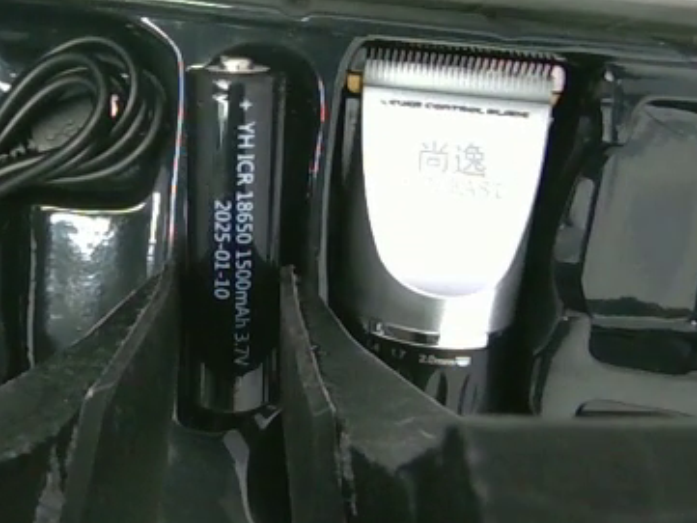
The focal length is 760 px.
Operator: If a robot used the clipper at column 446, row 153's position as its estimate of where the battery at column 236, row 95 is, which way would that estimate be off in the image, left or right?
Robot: Right
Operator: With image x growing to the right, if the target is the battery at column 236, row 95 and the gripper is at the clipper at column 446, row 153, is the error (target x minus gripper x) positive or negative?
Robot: Negative
